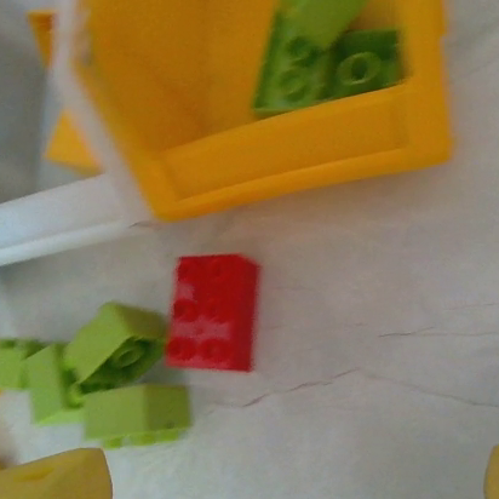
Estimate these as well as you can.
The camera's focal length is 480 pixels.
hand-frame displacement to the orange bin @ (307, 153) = Right 0.5 cm, up 4.2 cm, forward 10.6 cm.
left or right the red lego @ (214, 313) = Left.
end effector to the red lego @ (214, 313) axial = 10.0 cm.
